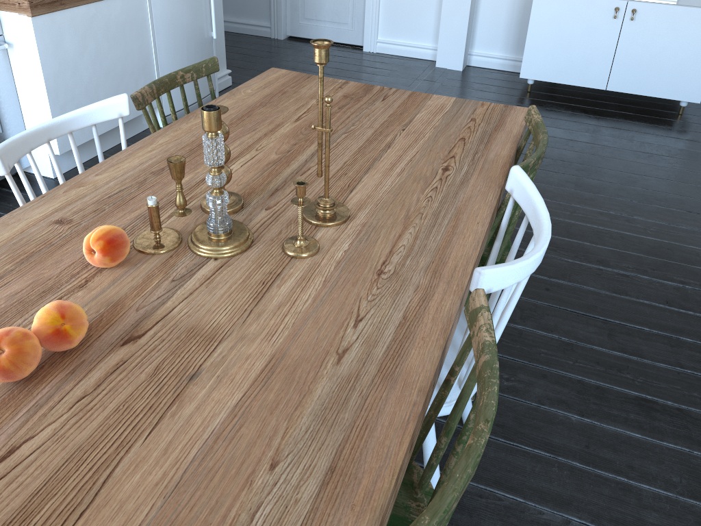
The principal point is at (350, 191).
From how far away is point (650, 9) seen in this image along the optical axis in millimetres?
3941

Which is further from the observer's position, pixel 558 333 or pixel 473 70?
pixel 473 70

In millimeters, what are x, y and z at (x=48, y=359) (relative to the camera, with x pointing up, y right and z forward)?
(-275, -492, 983)

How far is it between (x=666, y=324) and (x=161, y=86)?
6.48 feet

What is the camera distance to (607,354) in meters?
2.07

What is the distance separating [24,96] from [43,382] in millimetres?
2316

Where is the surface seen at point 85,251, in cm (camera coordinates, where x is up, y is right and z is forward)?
(-12, -52, 118)

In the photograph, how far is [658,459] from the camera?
1700mm

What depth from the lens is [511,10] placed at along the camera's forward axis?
479 centimetres

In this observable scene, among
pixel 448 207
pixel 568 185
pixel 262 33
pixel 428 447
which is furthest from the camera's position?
pixel 262 33

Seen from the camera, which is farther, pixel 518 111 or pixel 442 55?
pixel 442 55

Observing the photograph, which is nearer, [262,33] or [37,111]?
[37,111]

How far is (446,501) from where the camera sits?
0.67m

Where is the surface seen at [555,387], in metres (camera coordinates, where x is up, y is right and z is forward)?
(-0.63, 0.65, 1.92)

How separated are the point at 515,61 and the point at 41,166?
11.8ft

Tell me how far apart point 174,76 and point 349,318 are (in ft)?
4.07

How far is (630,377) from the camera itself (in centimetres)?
198

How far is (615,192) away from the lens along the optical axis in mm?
3137

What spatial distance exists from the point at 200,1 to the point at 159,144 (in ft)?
7.53

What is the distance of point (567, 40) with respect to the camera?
421 cm

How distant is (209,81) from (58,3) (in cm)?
114

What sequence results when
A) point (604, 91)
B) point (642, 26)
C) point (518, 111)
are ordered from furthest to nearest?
point (604, 91) > point (642, 26) > point (518, 111)

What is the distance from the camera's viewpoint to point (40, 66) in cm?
274
